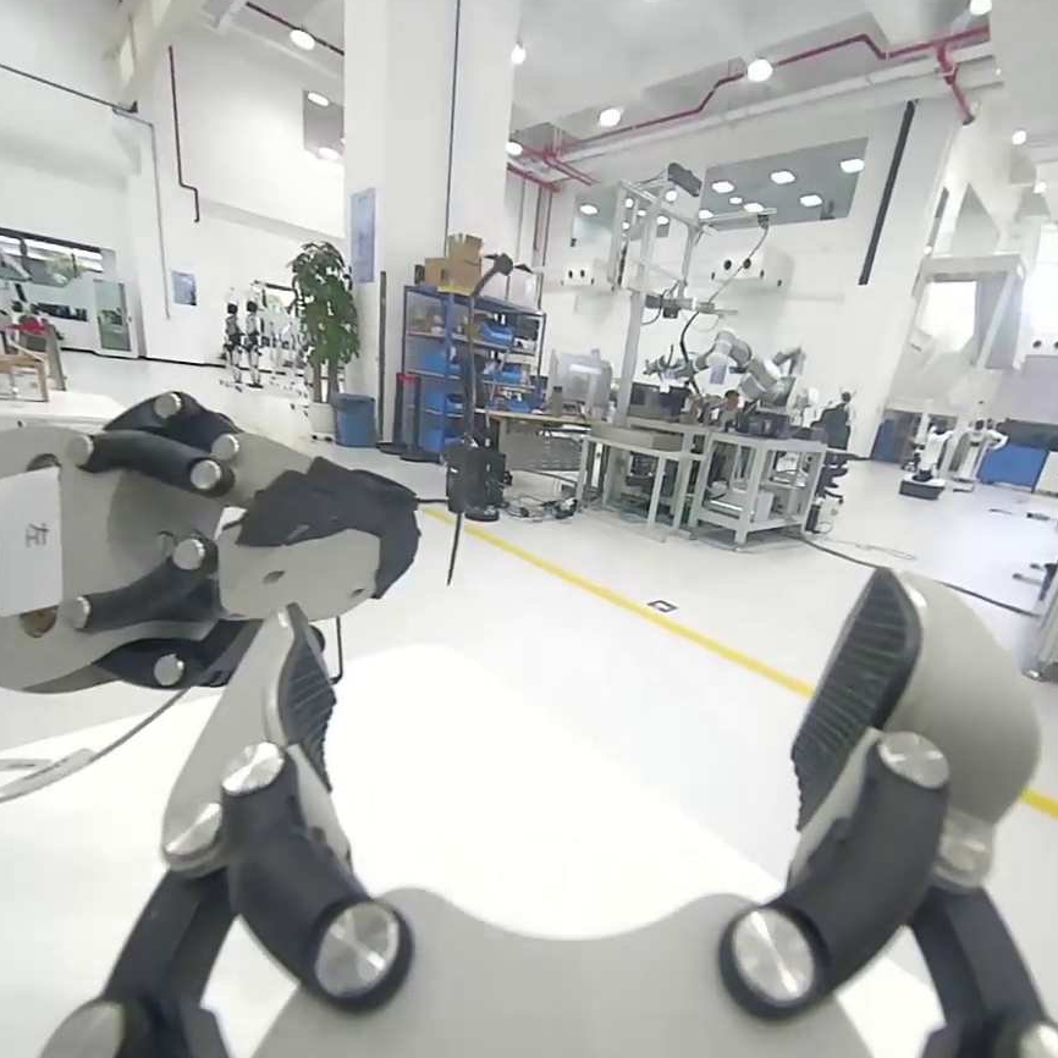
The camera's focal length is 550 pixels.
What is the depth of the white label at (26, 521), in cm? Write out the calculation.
Actual size: about 3.8 cm
Opposite edges: (25, 471), (29, 612)
Size in pixels = sqrt((29 - 25)^2 + (612 - 471)^2) = 141 px
Depth = focal length * actual size / size in pixels = 550 * 3.8 / 141 = 14.8 cm
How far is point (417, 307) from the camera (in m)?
4.739
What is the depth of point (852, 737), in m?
0.079
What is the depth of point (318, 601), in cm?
15.8
